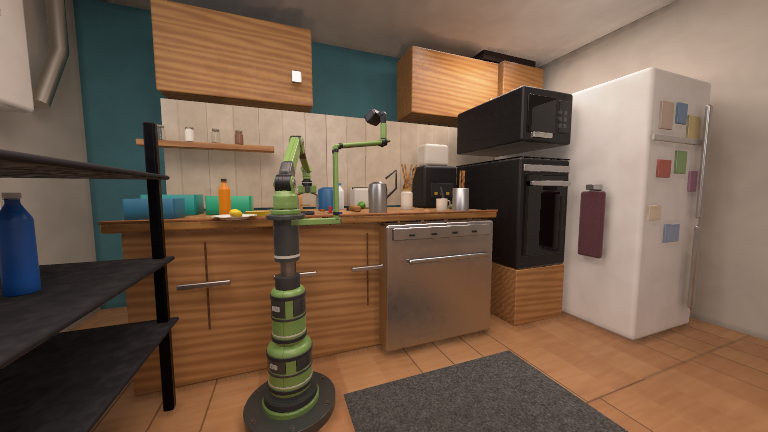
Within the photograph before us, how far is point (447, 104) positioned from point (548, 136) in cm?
119.4

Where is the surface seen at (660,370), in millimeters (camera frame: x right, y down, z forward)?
(1618, 904, 1601)

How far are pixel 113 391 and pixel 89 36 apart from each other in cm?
299.8

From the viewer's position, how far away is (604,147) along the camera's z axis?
2.020 meters

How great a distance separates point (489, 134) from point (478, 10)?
1.141 m

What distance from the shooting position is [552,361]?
5.537 feet

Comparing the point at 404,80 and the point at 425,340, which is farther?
the point at 404,80

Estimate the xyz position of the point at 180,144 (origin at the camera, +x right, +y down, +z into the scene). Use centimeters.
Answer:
(-141.1, -49.6, 189.7)

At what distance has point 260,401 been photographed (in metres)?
1.306

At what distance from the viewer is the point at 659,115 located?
1.801 m

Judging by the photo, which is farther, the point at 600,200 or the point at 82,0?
the point at 82,0

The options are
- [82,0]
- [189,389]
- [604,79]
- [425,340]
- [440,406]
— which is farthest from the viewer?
[604,79]

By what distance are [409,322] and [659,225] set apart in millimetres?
1863

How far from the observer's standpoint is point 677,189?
1.949 meters

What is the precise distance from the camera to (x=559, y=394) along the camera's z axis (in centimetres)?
139.5

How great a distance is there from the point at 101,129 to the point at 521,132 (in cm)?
347.1

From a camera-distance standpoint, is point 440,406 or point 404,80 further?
point 404,80

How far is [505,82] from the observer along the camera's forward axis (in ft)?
10.338

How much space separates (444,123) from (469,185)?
1.022 m

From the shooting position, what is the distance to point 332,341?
174.3 centimetres

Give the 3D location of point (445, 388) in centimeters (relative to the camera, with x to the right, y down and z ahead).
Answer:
(32.4, 90.8, 143.9)

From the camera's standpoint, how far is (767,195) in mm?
1904

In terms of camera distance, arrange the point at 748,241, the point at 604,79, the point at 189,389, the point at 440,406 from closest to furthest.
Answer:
the point at 440,406
the point at 189,389
the point at 748,241
the point at 604,79
